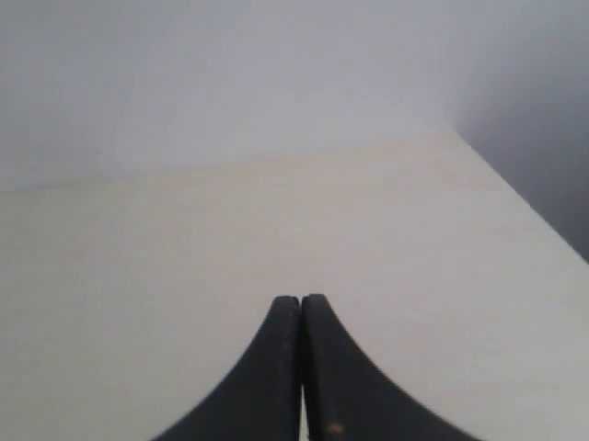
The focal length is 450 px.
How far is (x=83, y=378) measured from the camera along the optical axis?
16.35 inches

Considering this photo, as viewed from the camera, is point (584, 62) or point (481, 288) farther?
point (584, 62)

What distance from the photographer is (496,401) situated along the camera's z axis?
0.382m

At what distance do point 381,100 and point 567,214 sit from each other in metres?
0.530

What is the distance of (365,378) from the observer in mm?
78

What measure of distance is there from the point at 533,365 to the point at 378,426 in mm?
413

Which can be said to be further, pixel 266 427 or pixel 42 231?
pixel 42 231

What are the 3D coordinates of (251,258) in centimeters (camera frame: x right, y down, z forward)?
(-4.8, 6.4, 52.4)

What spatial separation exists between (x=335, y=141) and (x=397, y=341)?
361 millimetres

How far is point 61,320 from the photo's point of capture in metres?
0.466

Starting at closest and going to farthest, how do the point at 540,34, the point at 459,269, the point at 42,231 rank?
the point at 459,269
the point at 42,231
the point at 540,34

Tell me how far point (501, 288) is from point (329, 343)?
44.3 centimetres

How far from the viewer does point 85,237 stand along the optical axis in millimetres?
562

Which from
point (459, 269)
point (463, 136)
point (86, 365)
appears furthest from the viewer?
point (463, 136)

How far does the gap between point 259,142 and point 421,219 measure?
10.45 inches

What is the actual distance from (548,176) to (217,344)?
71.3 centimetres

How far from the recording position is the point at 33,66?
55.5 cm

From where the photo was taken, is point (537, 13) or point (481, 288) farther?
point (537, 13)

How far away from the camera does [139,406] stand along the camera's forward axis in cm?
39.3

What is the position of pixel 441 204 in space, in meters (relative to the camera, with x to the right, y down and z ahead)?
(0.192, 0.002, 0.589)

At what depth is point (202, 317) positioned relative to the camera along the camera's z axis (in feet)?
1.518

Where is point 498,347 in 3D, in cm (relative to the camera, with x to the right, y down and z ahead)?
(18.9, 13.3, 42.1)

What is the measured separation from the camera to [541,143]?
2.615ft
